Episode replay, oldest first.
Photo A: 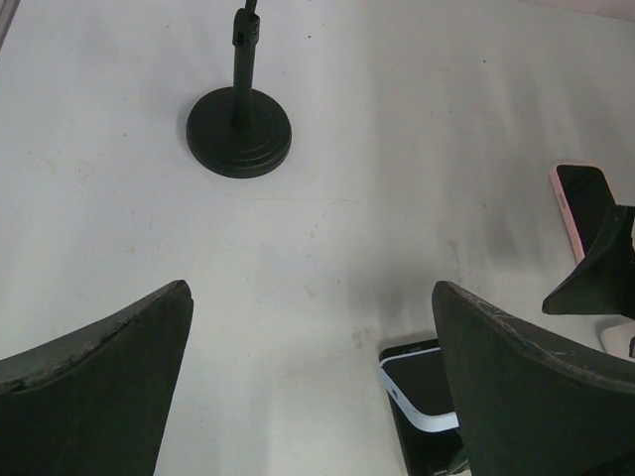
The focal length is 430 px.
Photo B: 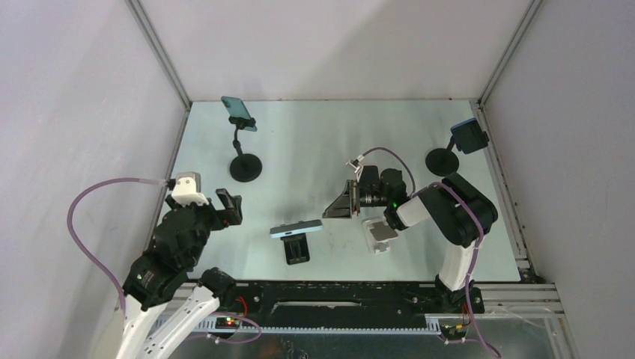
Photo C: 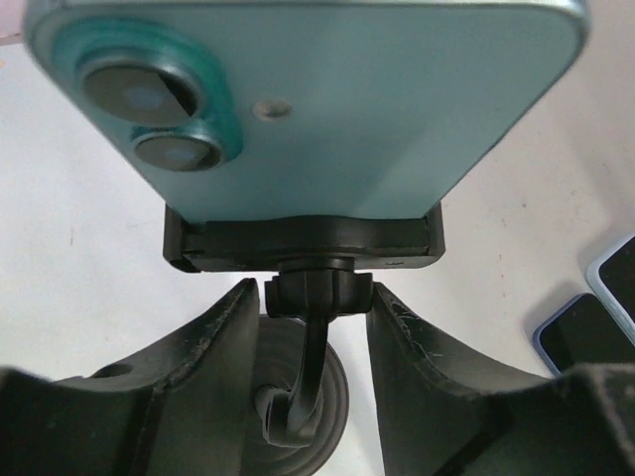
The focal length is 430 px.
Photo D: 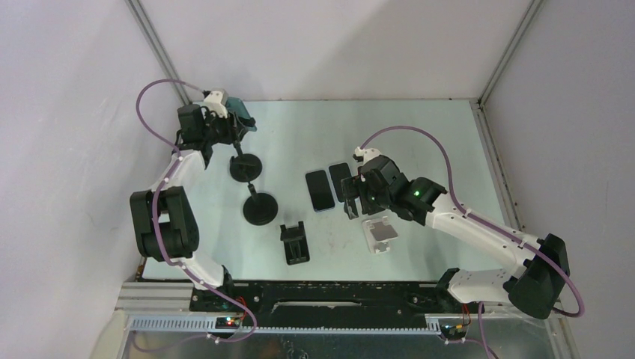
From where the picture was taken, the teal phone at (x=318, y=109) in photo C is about 7 centimetres away.
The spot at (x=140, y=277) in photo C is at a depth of 30 centimetres.
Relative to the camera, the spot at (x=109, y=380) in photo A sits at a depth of 9 centimetres.
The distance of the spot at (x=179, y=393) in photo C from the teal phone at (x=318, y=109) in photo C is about 5 centimetres.
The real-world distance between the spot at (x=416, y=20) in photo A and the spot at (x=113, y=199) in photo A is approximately 47 centimetres.
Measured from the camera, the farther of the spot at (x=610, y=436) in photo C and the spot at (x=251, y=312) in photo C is the spot at (x=251, y=312) in photo C.
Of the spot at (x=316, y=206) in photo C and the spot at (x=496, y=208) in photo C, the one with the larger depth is the spot at (x=496, y=208) in photo C.
